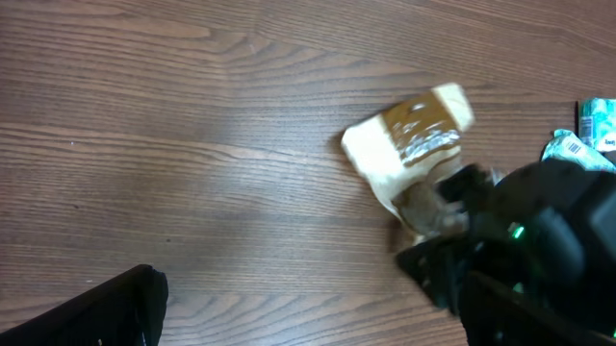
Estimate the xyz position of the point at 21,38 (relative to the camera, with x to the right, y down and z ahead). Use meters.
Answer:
(-0.268, -0.126, 0.289)

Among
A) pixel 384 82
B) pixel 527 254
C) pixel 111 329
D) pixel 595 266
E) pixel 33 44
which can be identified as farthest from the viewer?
pixel 384 82

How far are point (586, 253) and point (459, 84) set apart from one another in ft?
0.93

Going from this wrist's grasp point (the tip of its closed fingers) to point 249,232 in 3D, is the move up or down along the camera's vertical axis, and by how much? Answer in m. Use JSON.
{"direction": "down", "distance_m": 0.030}

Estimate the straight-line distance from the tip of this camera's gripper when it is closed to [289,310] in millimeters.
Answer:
283

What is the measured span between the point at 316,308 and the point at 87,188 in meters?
0.27

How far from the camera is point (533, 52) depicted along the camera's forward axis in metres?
0.44

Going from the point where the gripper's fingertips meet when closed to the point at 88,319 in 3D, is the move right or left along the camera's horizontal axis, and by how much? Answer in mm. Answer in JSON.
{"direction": "left", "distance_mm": 47}

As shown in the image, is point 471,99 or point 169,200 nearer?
point 169,200

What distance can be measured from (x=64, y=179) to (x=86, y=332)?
0.30 m

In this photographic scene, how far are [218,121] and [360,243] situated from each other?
21.4 centimetres

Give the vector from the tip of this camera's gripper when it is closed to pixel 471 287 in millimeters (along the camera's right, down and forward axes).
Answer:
(48, -1, -5)

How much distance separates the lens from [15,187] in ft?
0.94

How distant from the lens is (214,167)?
1.087ft

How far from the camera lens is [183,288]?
1.060ft

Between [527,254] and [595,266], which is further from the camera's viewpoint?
[527,254]

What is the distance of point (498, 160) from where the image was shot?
16.73 inches

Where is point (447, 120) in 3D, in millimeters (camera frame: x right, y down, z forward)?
(157, -61, 355)

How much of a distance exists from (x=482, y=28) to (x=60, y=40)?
0.49 m

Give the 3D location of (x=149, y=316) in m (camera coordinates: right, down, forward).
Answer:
(-0.047, 0.042, 0.092)

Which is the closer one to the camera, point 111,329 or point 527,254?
point 111,329

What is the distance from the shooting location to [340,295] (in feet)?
1.20

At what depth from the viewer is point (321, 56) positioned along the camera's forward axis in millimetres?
362

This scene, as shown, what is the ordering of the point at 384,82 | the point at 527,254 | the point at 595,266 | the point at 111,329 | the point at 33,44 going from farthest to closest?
the point at 384,82 > the point at 33,44 > the point at 527,254 > the point at 595,266 > the point at 111,329

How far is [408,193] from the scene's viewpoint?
1.187 ft

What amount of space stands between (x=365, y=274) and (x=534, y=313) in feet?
1.05

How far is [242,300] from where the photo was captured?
33.8 centimetres
